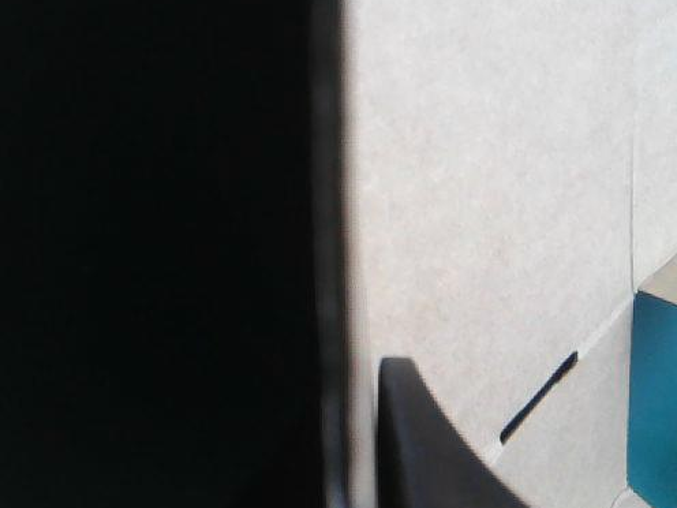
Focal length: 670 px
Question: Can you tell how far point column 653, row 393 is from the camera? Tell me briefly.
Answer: 12.3in or so.

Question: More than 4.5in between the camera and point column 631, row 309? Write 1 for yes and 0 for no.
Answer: 1

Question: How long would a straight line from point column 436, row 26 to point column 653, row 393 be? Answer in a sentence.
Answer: That's roughly 8.9in.

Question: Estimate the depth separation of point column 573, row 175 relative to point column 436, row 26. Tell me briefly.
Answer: About 2.3in further away.

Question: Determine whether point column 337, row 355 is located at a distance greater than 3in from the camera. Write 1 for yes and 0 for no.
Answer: 1

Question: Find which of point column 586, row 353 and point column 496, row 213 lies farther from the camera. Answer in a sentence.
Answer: It's point column 586, row 353.

